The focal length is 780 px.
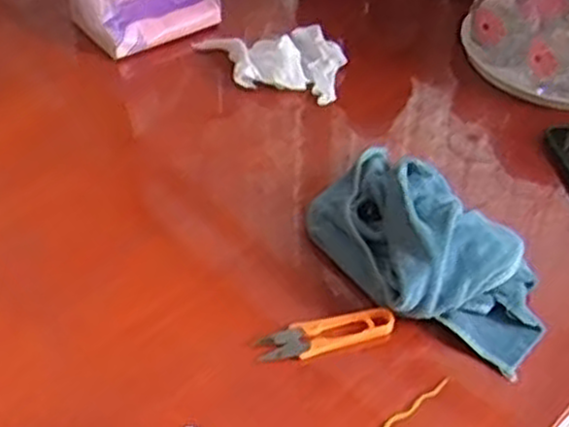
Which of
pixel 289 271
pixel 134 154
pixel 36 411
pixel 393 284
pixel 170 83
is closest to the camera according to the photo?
pixel 36 411

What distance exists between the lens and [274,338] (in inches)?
19.86

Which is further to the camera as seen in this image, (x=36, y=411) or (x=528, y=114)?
(x=528, y=114)

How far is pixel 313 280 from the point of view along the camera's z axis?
55.2 centimetres

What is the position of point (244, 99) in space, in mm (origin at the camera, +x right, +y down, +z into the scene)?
(-36, -101, 687)

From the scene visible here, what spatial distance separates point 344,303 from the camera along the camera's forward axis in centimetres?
53.3

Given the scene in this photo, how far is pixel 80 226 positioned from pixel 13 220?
0.049m

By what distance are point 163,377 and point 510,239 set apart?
0.818ft

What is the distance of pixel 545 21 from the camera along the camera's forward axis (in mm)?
686

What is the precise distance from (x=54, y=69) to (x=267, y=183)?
235 mm

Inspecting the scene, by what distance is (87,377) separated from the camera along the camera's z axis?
1.556 feet

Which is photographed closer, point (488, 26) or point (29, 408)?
point (29, 408)

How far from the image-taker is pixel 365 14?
950 millimetres

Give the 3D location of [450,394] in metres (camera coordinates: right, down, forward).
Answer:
(0.101, 0.110, 0.479)

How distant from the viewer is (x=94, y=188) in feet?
2.002

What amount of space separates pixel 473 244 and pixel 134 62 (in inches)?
14.61

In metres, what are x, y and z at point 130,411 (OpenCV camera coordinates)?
(-0.089, 0.115, 0.458)

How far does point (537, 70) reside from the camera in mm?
693

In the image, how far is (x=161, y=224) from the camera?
0.588 m

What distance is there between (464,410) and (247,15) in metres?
0.625

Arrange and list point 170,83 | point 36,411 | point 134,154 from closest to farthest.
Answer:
point 36,411 < point 134,154 < point 170,83

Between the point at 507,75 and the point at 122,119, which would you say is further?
the point at 507,75

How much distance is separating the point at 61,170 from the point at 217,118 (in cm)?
13.9
